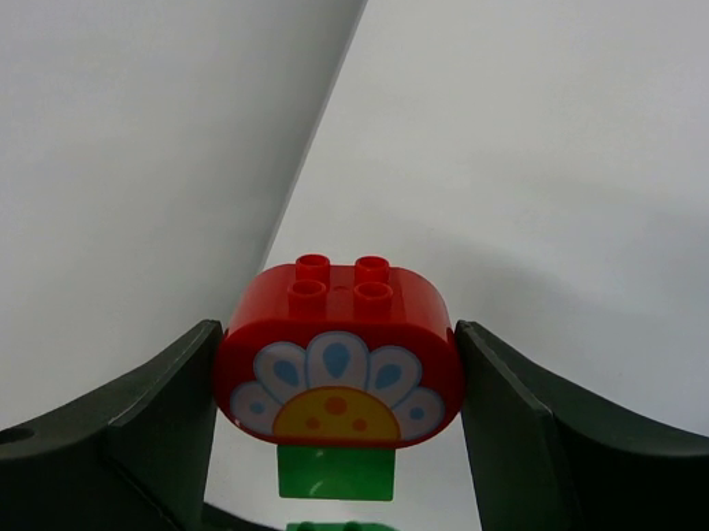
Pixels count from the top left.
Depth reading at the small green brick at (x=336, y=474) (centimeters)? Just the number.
14.4
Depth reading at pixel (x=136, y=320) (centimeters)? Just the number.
57.4
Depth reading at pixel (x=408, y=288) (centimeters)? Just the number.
14.3
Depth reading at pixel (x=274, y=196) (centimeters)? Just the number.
61.8
